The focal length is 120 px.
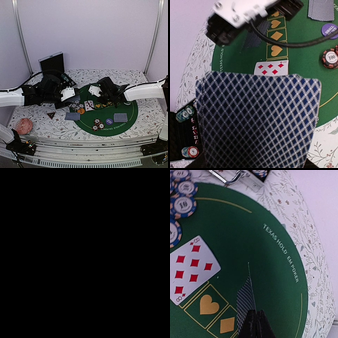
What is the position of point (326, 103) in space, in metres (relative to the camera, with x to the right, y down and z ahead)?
(0.141, 0.038, 0.203)

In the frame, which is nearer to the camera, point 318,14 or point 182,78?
point 318,14

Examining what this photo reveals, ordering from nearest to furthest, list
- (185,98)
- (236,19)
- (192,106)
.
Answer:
(236,19), (192,106), (185,98)

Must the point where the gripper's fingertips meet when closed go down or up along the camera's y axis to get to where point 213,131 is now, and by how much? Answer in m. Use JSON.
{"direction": "up", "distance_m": 0.025}

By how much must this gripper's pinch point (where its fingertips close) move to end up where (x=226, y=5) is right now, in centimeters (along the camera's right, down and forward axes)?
(-2.6, -13.0, 0.6)

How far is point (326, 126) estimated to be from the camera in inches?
7.63

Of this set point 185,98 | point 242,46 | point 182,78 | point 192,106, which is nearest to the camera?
point 242,46

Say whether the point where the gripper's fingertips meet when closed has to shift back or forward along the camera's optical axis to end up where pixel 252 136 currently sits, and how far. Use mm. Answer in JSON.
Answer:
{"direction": "back", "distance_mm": 36}

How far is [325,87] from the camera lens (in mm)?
210

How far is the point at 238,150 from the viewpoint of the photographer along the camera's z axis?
0.058 meters

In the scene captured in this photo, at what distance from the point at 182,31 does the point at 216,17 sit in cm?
50.6

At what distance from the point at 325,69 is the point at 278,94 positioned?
8.36 inches

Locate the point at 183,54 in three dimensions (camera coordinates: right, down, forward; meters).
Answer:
(-0.344, -0.141, 0.498)

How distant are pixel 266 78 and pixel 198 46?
541 mm

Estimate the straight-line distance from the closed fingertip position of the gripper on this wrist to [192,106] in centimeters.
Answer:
35.4

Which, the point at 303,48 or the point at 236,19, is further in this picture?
the point at 303,48

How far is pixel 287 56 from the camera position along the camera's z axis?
26.7 centimetres

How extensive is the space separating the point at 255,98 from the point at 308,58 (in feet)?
0.740

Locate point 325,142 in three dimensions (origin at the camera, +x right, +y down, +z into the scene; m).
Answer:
(0.141, 0.114, 0.186)

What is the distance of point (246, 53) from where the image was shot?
1.093 ft

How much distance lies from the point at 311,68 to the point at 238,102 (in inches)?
8.70

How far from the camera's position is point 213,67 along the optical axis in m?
0.392

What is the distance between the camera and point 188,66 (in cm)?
50.3

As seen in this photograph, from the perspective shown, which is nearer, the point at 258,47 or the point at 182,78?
the point at 258,47

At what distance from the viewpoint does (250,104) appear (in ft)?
0.197

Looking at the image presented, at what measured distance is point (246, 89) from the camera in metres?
0.061

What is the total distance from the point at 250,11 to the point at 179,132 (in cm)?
47.3
